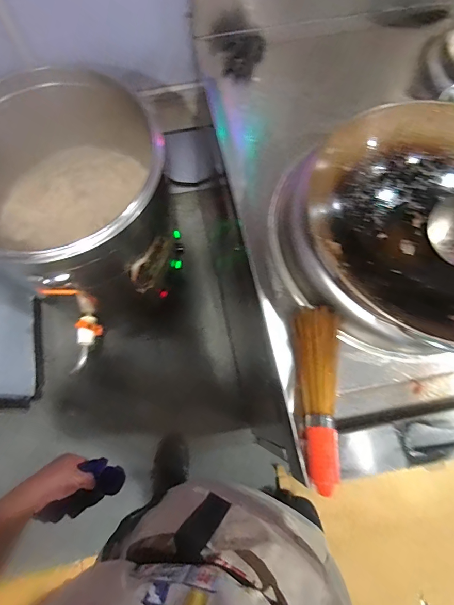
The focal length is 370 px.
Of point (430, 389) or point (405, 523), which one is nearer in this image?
point (430, 389)

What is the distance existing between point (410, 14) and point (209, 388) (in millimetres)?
1381

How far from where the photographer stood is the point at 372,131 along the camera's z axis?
74.7 cm

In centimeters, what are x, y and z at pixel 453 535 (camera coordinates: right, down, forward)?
(78.6, 81.1, 145.2)

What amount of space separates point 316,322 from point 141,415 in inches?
39.15

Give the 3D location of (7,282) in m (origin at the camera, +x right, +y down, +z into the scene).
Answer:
(-0.700, -0.066, 1.122)

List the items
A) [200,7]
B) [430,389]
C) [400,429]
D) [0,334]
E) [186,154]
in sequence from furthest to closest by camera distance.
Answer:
1. [186,154]
2. [0,334]
3. [200,7]
4. [430,389]
5. [400,429]

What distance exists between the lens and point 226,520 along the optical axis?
0.485 m

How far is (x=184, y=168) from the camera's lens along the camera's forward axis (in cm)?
143.5

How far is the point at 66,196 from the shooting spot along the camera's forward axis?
1.065m

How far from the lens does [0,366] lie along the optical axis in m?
1.054

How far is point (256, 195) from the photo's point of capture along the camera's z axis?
1.012 m

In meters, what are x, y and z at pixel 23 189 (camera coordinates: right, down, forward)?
(-0.594, -0.332, 1.010)

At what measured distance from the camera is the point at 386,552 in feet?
4.642

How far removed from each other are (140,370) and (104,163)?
0.815 m

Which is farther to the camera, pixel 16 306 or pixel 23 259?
pixel 16 306

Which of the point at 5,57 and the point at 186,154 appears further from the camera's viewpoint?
the point at 186,154

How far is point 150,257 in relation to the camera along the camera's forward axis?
99.7 cm

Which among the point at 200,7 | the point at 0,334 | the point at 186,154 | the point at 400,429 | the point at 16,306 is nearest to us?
the point at 400,429

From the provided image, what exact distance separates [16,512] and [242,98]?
99.7cm

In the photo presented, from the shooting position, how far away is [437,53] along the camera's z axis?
0.931 meters

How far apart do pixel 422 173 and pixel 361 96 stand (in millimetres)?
383

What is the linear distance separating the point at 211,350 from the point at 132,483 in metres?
0.563
